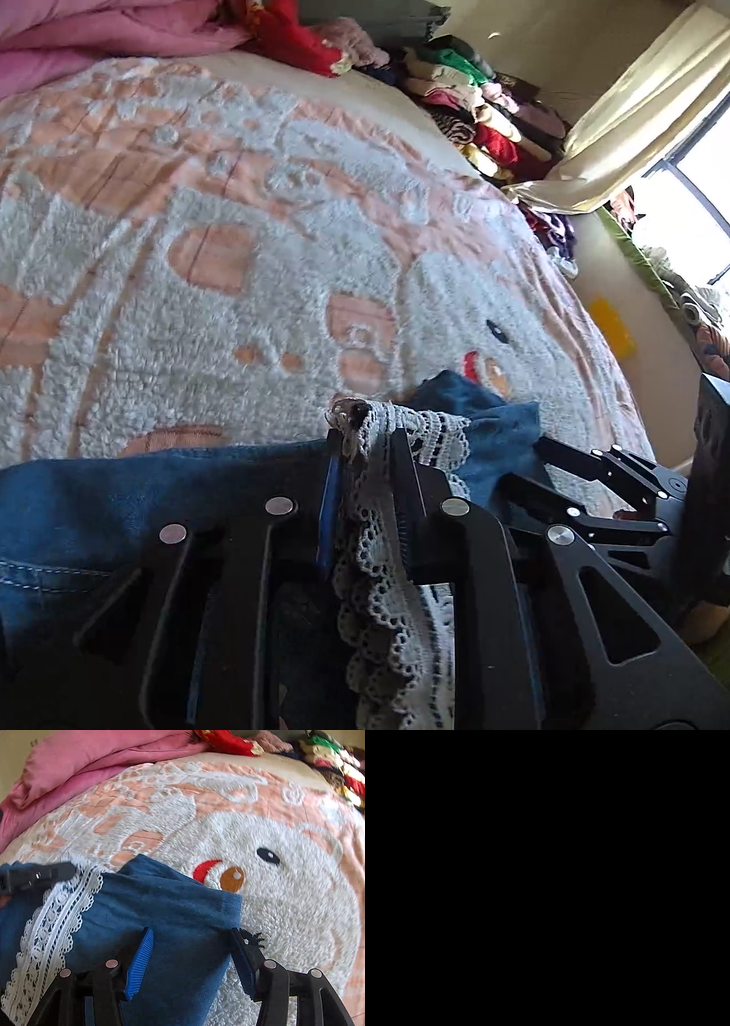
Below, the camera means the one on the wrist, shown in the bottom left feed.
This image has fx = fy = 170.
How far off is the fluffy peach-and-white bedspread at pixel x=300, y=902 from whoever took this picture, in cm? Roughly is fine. 13cm.
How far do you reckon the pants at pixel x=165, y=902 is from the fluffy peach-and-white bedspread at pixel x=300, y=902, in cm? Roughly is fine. 13cm.
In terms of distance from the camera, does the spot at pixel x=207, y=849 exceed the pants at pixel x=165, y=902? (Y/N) Y.
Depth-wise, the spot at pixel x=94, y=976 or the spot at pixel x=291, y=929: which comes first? The spot at pixel x=94, y=976.
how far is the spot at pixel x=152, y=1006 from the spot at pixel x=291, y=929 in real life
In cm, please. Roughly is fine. 12cm.
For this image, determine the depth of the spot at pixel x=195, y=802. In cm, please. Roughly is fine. 26cm.
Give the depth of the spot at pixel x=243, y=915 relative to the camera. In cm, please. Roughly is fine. 13cm.
